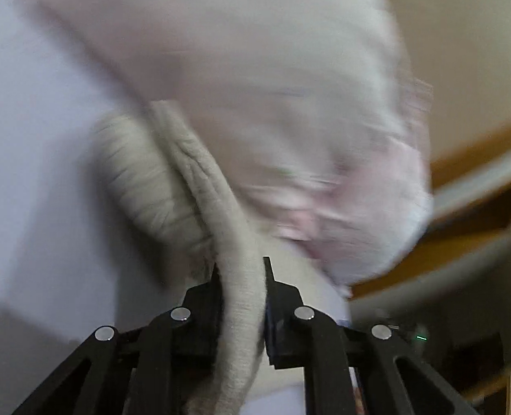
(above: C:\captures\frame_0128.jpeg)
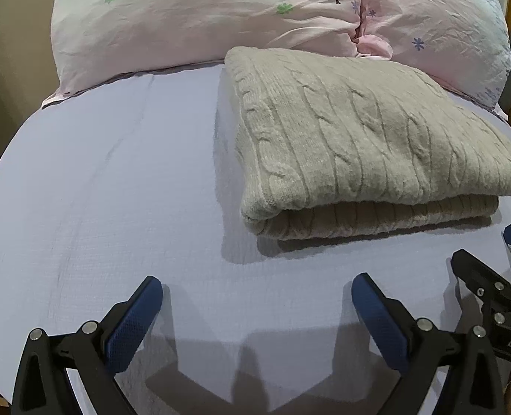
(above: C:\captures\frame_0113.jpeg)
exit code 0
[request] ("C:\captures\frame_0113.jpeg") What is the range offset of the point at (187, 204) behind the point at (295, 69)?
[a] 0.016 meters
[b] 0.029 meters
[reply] [b]
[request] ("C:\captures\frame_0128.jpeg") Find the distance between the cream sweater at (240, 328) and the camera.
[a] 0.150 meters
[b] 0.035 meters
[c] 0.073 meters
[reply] [c]
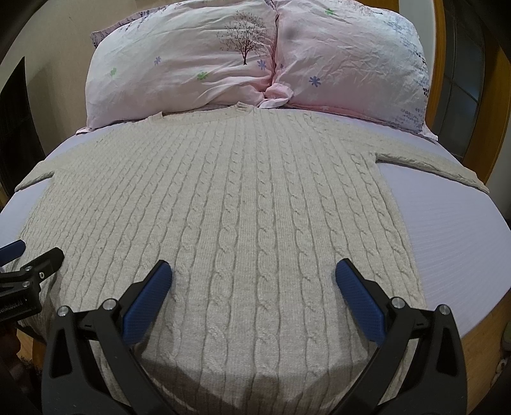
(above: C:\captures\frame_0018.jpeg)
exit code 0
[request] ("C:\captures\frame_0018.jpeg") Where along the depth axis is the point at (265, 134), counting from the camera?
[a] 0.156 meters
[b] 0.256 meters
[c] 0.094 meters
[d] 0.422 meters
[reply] [b]
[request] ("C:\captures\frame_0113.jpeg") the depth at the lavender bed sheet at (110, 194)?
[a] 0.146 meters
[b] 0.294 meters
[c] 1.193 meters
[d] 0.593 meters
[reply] [a]
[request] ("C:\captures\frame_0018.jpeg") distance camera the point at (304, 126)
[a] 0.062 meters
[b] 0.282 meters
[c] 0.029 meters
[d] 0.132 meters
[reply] [b]
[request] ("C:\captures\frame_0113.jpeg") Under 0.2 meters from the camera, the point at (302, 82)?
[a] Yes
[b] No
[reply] [a]
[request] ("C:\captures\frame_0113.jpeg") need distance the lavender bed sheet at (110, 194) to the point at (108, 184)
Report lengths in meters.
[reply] 0.012 meters
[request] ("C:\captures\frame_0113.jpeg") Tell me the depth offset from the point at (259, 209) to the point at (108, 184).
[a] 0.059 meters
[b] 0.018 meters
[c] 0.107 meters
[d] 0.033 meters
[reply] [a]
